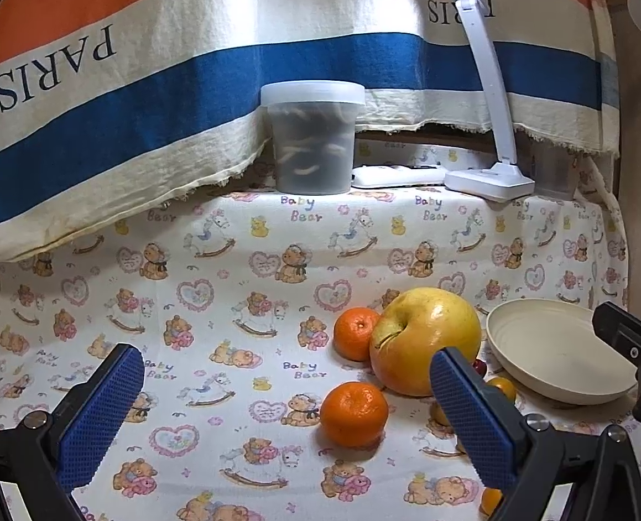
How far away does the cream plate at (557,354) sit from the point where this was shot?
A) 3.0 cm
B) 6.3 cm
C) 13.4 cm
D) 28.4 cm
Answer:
D)
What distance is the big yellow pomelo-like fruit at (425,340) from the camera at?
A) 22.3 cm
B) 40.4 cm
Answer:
A)
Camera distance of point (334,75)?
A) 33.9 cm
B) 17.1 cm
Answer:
A)
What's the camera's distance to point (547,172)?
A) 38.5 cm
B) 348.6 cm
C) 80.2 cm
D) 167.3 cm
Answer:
A)
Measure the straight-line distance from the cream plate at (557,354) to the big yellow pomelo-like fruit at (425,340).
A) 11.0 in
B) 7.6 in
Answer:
B)
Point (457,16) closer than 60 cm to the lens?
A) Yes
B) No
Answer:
A)
